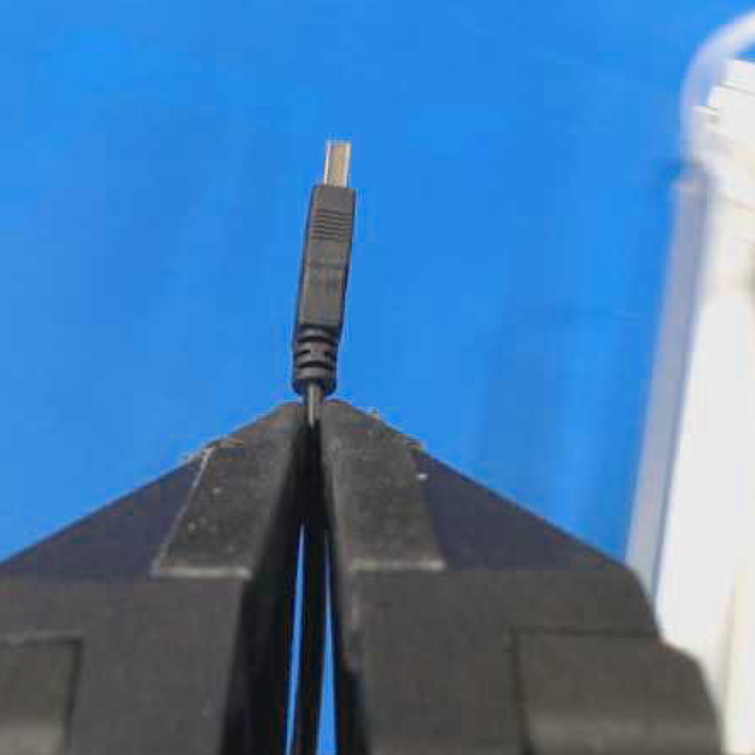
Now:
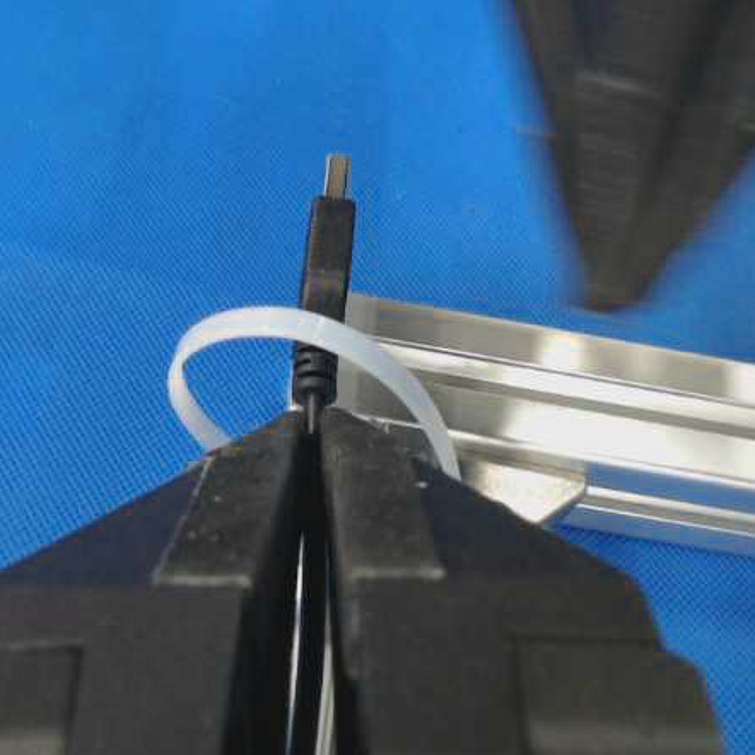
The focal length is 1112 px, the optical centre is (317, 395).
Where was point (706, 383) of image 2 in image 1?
out of view
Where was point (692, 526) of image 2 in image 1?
out of view
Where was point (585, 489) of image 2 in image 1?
out of view
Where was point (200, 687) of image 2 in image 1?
on the gripper
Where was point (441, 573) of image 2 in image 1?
on the gripper
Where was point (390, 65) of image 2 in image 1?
out of view
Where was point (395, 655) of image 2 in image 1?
on the gripper
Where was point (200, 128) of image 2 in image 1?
out of view
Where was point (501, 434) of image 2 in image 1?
out of view
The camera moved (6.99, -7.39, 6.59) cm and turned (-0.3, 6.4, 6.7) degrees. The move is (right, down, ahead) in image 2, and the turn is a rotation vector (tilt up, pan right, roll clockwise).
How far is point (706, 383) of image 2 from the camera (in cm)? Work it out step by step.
In image 1: out of view, so can't triangulate
Depth by eye ≈ 19.5 cm
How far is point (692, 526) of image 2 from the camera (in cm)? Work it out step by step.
In image 1: out of view, so can't triangulate
Depth by eye ≈ 19.9 cm
